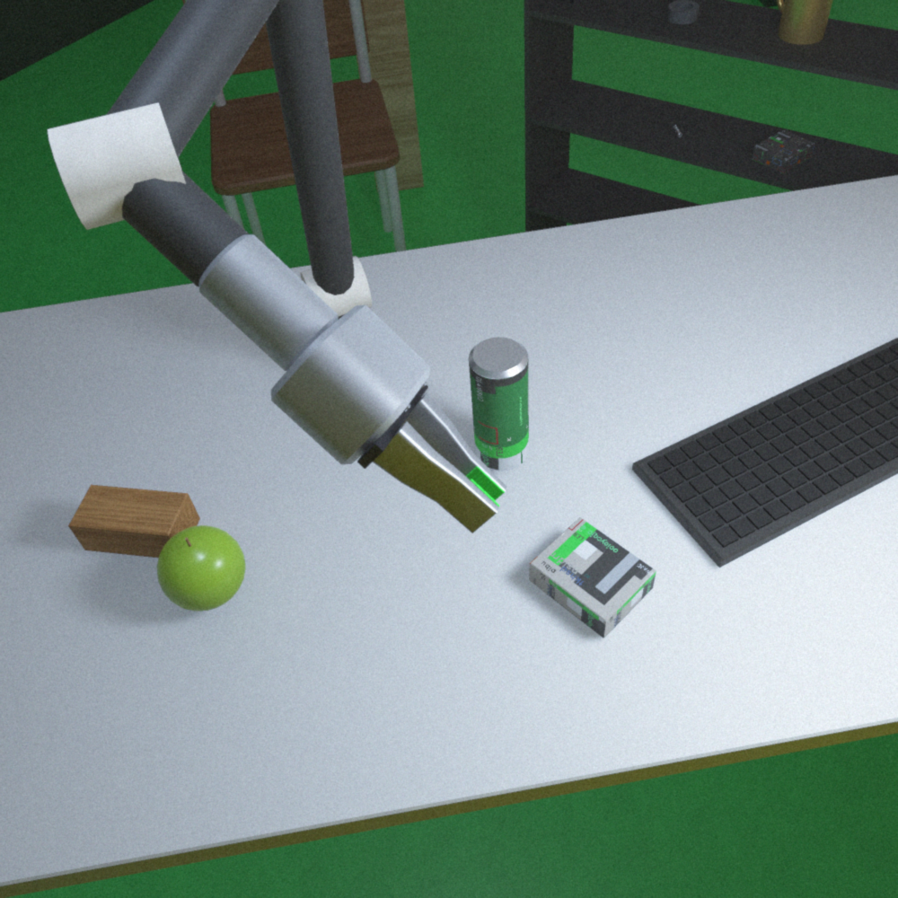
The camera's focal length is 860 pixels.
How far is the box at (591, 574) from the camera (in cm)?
71.9
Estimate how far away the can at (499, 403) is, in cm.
76.9
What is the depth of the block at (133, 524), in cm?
80.7
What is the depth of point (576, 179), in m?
1.931
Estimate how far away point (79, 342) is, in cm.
101.9
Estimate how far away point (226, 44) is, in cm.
47.7
